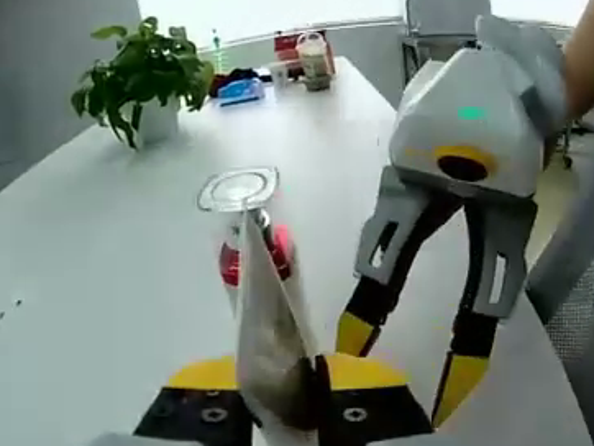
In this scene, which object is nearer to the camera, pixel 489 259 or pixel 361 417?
pixel 361 417

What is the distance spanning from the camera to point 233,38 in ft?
6.799

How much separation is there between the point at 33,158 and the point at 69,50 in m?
1.036

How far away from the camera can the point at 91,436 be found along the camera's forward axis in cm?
20.7

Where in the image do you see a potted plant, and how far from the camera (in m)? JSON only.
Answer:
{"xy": [143, 71], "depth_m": 0.701}

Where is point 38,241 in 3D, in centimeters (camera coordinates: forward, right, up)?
(48.6, -45.2, -4.2)

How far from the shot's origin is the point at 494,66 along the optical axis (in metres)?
0.118

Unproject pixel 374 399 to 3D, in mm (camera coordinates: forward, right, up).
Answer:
(78, 20, -45)

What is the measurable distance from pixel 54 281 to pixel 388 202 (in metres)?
0.444

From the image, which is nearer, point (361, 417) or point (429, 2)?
point (361, 417)

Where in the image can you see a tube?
(266, 330)

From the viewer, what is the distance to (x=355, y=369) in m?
0.097

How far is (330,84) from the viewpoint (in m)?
1.070

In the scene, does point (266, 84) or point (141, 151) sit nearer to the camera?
point (141, 151)

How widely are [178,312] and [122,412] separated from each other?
0.399ft

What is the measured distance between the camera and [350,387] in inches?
3.39

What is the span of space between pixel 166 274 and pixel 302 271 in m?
0.159

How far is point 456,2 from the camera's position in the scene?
1.820 metres

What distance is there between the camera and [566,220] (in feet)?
0.787
